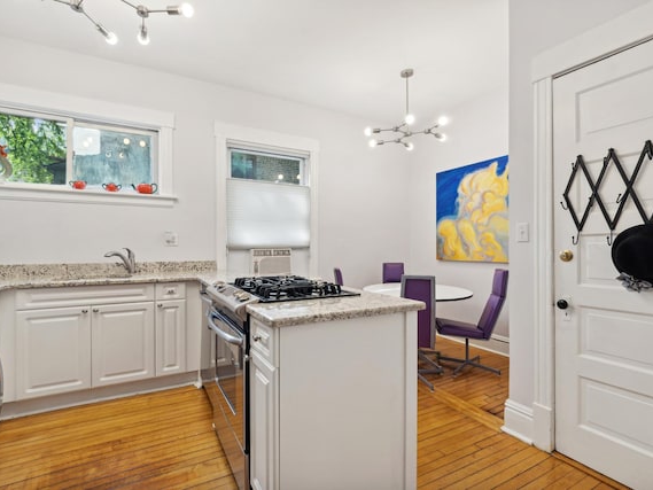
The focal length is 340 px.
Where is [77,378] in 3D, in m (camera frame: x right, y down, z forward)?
(-1.82, 0.97, 2.49)

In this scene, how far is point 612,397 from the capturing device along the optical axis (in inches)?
65.7

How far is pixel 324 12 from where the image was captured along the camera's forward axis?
2.46 meters

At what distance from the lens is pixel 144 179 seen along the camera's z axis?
335 cm

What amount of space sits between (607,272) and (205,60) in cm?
338

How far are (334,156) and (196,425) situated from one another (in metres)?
3.20

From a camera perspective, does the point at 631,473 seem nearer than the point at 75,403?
Yes

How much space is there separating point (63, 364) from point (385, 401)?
239 cm

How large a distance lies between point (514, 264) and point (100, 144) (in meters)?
3.59

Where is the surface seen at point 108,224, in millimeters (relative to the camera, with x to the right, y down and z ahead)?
(-1958, -186, 3066)

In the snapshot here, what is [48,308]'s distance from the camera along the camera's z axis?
242 cm

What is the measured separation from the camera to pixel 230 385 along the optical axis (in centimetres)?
167

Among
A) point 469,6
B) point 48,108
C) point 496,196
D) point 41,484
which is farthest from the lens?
point 496,196

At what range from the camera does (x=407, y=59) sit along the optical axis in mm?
3061

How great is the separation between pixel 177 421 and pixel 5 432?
1.05 meters

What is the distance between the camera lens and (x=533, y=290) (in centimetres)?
199

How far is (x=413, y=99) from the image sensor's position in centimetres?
390

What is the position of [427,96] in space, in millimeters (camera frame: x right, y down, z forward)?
(1138, -1666, 3841)

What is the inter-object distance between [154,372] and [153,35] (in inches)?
106

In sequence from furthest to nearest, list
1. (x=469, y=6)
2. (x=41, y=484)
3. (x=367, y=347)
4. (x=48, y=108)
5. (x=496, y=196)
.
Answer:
(x=496, y=196) → (x=48, y=108) → (x=469, y=6) → (x=41, y=484) → (x=367, y=347)

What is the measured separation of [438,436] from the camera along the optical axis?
208 centimetres

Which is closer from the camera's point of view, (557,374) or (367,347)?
(367,347)

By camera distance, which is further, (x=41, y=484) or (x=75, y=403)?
(x=75, y=403)
